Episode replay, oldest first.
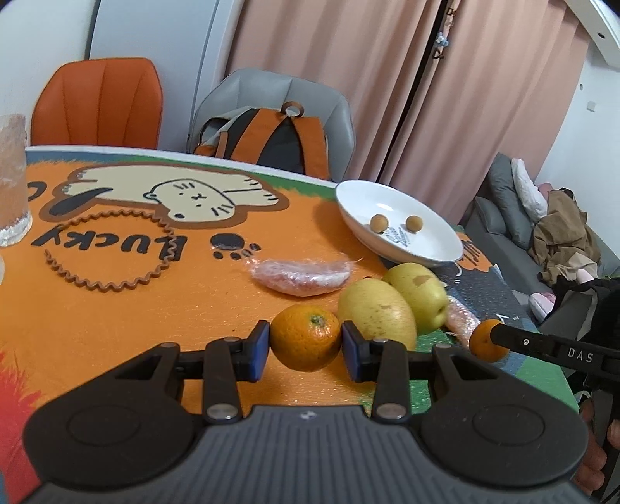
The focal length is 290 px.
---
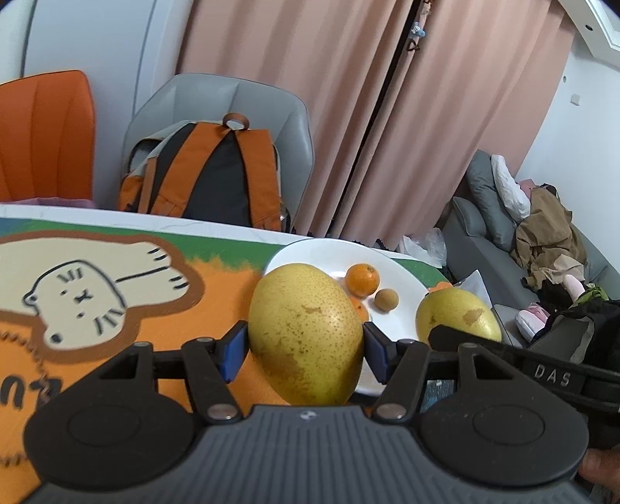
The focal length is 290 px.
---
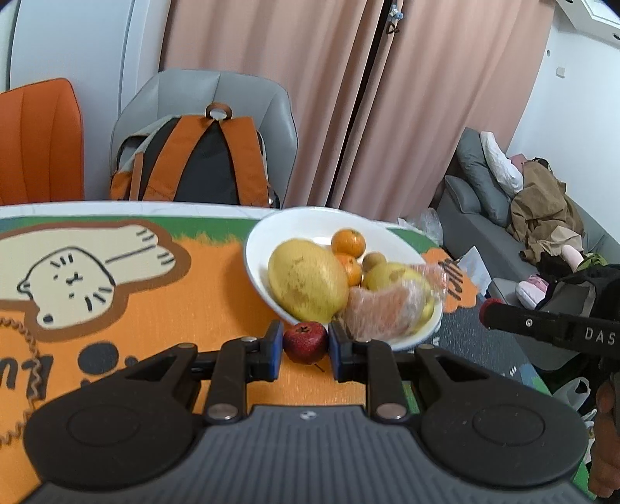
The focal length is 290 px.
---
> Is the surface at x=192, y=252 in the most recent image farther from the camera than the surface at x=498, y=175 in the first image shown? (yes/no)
no
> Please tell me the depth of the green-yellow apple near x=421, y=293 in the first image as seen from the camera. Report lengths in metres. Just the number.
0.229
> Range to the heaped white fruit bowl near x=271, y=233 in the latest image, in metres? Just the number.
0.296
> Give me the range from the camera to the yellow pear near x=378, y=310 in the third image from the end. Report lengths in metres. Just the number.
0.195
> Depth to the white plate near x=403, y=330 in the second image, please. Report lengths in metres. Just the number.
0.306
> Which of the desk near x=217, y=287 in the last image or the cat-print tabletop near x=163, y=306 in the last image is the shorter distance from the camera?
cat-print tabletop
